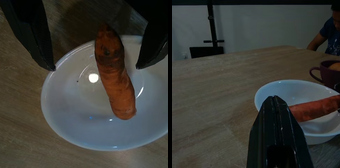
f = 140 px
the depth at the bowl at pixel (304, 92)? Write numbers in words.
eleven inches
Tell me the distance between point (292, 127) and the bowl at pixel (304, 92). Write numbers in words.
nine inches
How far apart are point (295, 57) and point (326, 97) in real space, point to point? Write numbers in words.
seventeen inches
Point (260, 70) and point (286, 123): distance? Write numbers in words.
seventeen inches
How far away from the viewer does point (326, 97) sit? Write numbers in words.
ten inches
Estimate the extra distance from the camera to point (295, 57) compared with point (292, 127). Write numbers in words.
twenty-three inches
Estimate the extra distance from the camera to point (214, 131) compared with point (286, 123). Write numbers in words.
six inches
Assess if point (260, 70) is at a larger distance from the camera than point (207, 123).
yep
